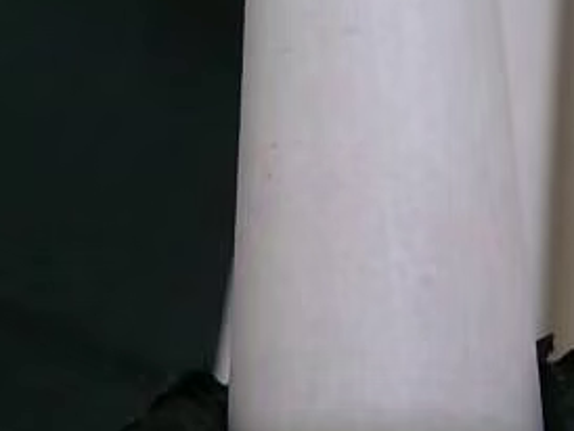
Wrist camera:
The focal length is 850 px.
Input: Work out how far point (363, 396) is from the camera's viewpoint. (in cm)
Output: 7.8 cm
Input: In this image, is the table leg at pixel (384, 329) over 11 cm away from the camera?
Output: no
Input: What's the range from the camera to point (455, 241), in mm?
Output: 84 mm
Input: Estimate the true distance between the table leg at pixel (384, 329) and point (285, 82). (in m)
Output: 0.031 m
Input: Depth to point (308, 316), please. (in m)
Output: 0.082 m
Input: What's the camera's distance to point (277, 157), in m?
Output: 0.092 m
